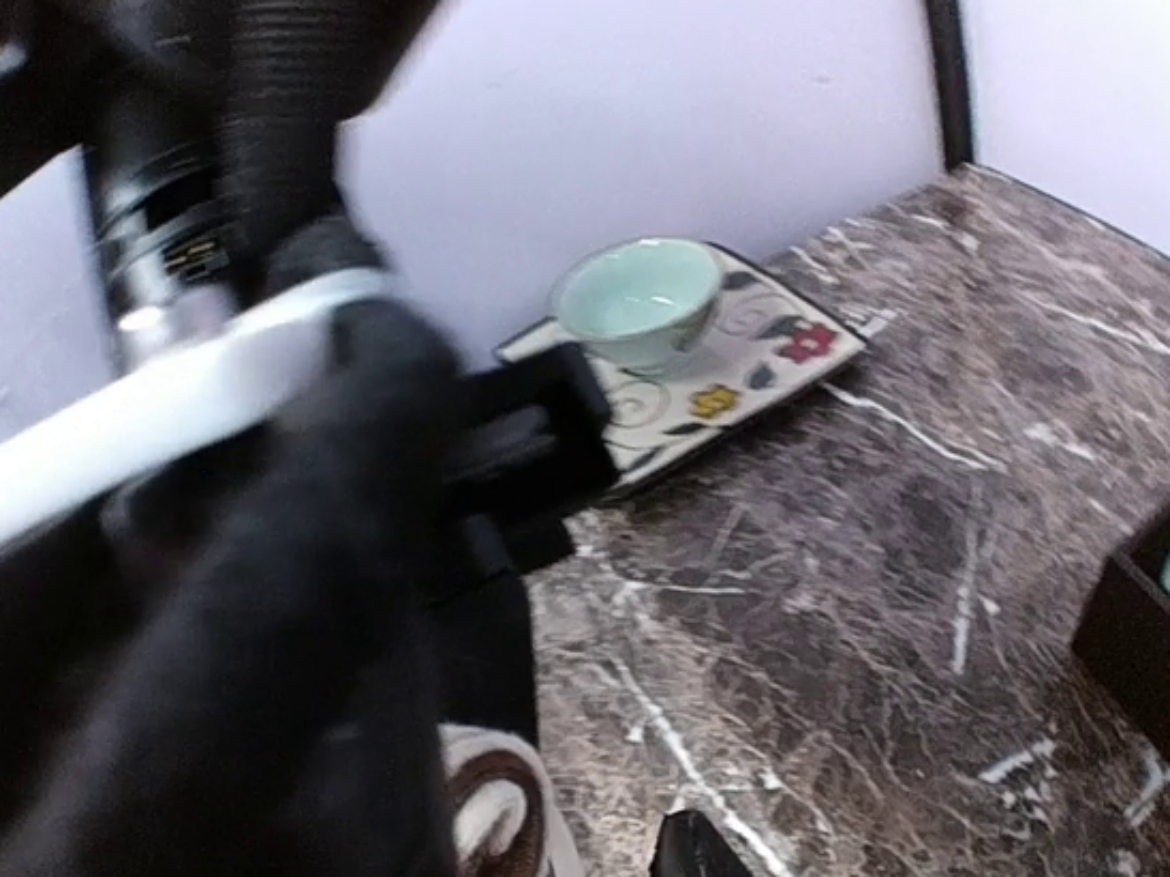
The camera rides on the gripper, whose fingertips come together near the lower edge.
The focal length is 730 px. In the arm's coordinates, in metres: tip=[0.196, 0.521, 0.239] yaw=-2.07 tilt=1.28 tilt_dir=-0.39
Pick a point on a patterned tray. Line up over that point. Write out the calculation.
Patterned tray: at (771, 343)
Where the gripper would land: below the picture
Gap right in the picture ~ 0.106 m
Gap up in the picture ~ 0.382 m
Picture right, in the arm's axes = (cos(yaw), sin(yaw)) = (cos(-2.07), sin(-2.07)) = (-0.479, -0.878)
Picture up, in the arm's axes = (-sin(yaw), cos(yaw)) = (0.878, -0.479)
Move = gap right * picture right + gap up * picture up = 0.106 * (-0.479, -0.878) + 0.382 * (0.878, -0.479) = (0.285, -0.276) m
Target = tip + move = (0.196, 0.521) + (0.285, -0.276) = (0.481, 0.245) m
Distance to move = sqrt(0.285**2 + (-0.276)**2) = 0.397 m
Lined up to begin with (within 0.02 m)? 0.397 >= 0.02, so no
